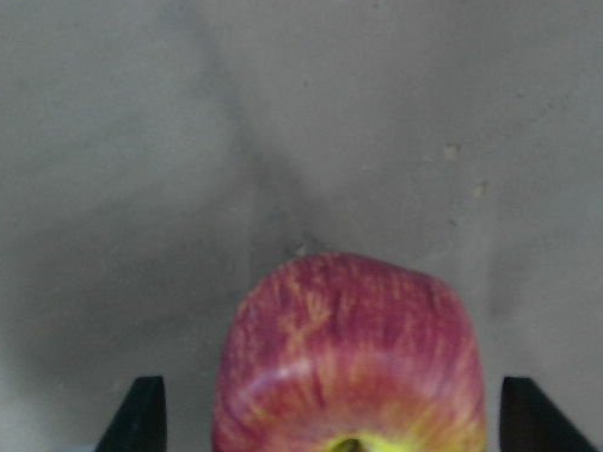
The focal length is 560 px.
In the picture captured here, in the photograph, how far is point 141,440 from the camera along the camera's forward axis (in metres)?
0.12

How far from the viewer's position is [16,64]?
5.65 inches

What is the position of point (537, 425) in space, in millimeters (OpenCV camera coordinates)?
(50, 42, 120)

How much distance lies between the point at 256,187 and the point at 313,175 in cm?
1.6

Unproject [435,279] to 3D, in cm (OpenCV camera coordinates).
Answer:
(3.6, 1.5, 15.4)

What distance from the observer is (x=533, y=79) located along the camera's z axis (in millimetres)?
148

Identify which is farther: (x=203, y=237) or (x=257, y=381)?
(x=203, y=237)

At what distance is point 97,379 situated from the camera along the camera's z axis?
0.17m

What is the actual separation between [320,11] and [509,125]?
5.9 cm

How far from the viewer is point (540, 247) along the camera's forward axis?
163mm

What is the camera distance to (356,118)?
0.15m

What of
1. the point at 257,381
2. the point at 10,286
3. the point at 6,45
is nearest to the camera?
the point at 257,381

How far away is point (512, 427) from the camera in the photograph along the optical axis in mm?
134

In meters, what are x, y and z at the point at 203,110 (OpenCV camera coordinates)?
(-0.026, -0.031, 0.148)

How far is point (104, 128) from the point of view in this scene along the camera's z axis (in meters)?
0.15

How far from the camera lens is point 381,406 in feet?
0.35

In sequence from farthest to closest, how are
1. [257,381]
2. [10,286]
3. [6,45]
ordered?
[10,286], [6,45], [257,381]

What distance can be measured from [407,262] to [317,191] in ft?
0.11

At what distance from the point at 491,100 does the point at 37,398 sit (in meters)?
0.16

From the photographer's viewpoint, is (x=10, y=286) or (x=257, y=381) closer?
(x=257, y=381)

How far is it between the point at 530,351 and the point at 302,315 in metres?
0.09

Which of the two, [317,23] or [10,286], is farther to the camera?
[10,286]

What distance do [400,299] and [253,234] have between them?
0.175 feet
